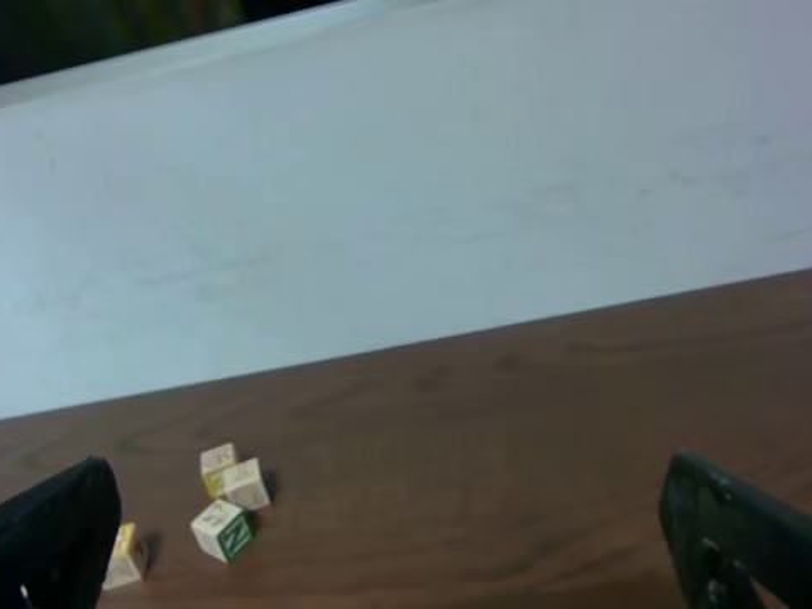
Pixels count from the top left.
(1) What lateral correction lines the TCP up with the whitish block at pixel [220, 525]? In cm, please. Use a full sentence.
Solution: The lateral offset of the whitish block at pixel [220, 525] from the gripper fingertips is 11.9 cm to the left.
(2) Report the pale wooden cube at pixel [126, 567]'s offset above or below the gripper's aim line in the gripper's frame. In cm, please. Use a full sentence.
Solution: In the tool frame, the up-or-down offset from the tool line to the pale wooden cube at pixel [126, 567] is 27.7 cm down.
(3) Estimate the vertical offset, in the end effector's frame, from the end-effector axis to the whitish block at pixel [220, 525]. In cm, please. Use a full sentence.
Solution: The up/down move of the end effector in its own frame that lines it up with the whitish block at pixel [220, 525] is 24.9 cm down.
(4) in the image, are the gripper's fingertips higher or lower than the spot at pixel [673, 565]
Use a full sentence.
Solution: The gripper's fingertips are higher in the image.
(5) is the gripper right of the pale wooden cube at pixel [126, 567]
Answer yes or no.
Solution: yes
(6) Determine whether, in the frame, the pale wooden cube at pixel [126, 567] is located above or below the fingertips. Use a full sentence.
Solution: The pale wooden cube at pixel [126, 567] appears below the fingertips in the frame.
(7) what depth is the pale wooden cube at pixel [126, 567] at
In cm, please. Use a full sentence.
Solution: From where the picture was taken, the pale wooden cube at pixel [126, 567] is about 40.5 cm away.
